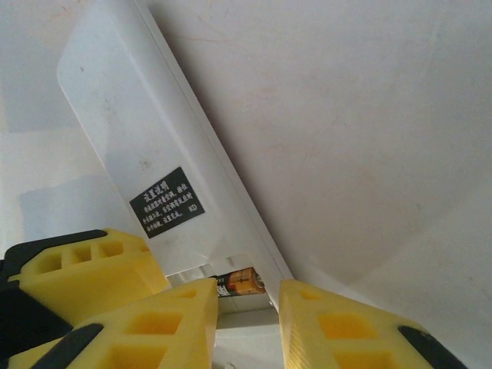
Could you estimate how far the battery is from the gripper's fingertips in each direction? Please give signed x, y, z in metres, where the axes are x forward, y right, z up.
(0.007, -0.002, 0.001)
State the position of the dark label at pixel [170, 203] relative to the fingertips of the gripper as x, y, z values in metres, with the camera axes being x forward, y right, z up.
(0.014, -0.028, 0.027)
